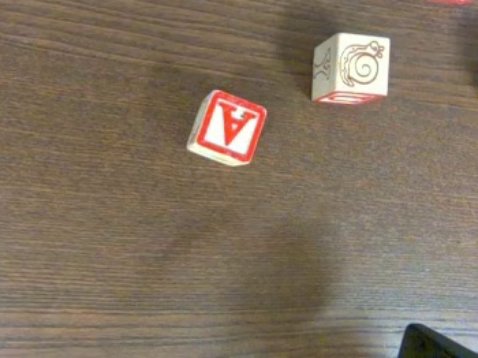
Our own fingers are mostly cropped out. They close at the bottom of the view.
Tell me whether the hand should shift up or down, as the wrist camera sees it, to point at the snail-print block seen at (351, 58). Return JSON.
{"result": "up"}
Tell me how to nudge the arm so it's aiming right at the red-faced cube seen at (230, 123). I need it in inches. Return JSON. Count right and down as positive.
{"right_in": 1.0, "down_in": -0.2}
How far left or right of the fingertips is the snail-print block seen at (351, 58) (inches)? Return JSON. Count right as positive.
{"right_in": 3.5}
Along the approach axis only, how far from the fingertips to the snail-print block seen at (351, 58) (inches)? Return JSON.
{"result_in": 6.7}
